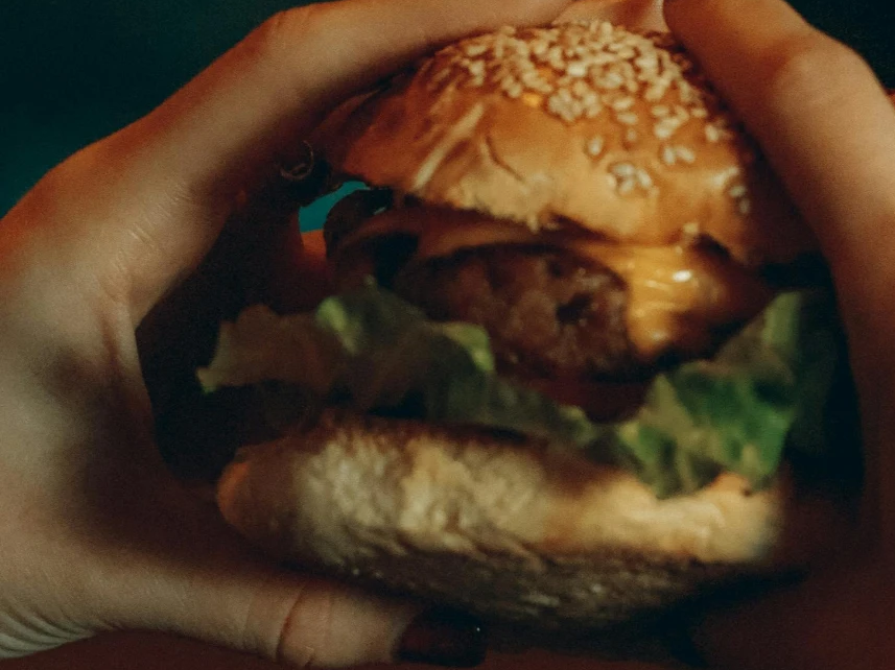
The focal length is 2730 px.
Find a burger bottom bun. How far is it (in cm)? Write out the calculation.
Position in the image: (516, 529)
Edges: (216, 489), (830, 553)
Size in the image = sqrt((830 - 216)^2 + (553 - 489)^2) = 617 px
Real size ≈ 9.6 cm
Depth = focal length * real size / size in the image = 2730 * 9.6 / 617 = 42.5 cm
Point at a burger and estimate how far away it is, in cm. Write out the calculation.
Position in the image: (548, 348)
Edges: (420, 593), (696, 63)
Size in the image = sqrt((696 - 420)^2 + (593 - 63)^2) = 598 px
Real size ≈ 9.4 cm
Depth = focal length * real size / size in the image = 2730 * 9.4 / 598 = 42.9 cm
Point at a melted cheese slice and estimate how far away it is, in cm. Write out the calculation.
Position in the image: (641, 266)
Edges: (367, 217), (759, 306)
Size in the image = sqrt((759 - 367)^2 + (306 - 217)^2) = 402 px
Real size ≈ 6.4 cm
Depth = focal length * real size / size in the image = 2730 * 6.4 / 402 = 43.5 cm
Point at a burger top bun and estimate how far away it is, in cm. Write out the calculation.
Position in the image: (572, 142)
Edges: (356, 108), (778, 186)
Size in the image = sqrt((778 - 356)^2 + (186 - 108)^2) = 429 px
Real size ≈ 6.9 cm
Depth = focal length * real size / size in the image = 2730 * 6.9 / 429 = 43.9 cm
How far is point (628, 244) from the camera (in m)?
0.44
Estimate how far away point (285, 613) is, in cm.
46.3
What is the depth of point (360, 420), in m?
0.43
